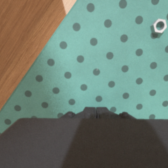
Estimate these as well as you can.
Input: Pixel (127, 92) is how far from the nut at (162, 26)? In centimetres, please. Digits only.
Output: 6.2
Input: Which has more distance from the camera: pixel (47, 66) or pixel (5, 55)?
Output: pixel (5, 55)
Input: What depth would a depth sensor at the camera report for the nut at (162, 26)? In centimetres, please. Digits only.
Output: 9.5
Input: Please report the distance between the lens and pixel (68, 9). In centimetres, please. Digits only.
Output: 63.5
